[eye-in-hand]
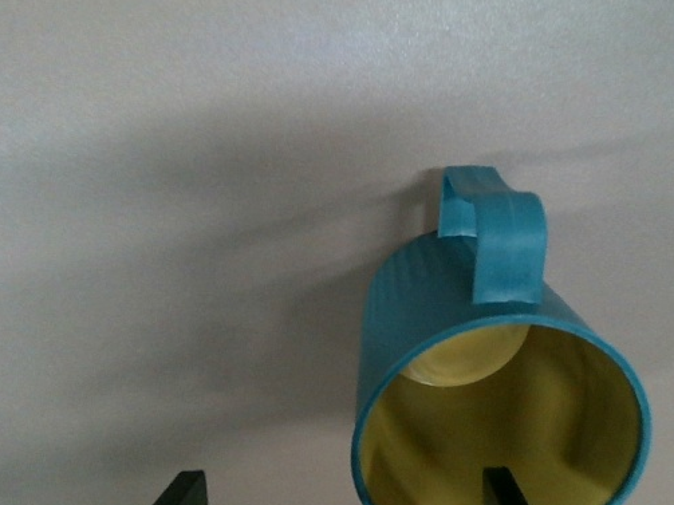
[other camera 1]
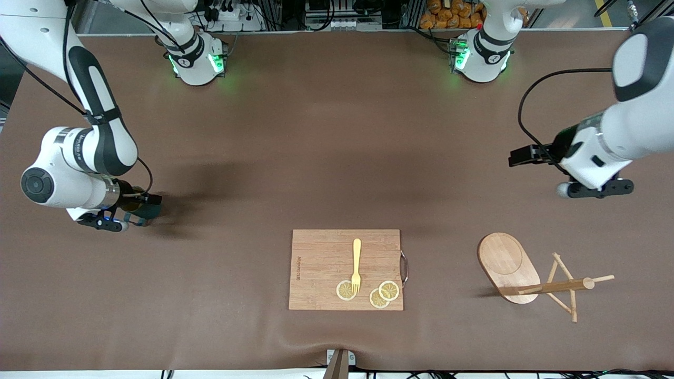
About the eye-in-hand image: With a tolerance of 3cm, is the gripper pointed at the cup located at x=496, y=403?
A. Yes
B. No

B. No

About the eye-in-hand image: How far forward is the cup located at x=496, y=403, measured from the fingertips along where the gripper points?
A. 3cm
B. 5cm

B. 5cm

